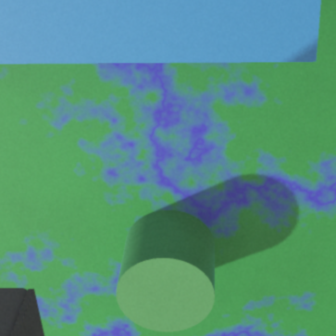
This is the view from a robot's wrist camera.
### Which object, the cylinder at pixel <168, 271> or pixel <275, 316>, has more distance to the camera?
pixel <275, 316>

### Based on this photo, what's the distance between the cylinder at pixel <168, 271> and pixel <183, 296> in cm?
1 cm

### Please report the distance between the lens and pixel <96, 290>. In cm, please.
24 cm

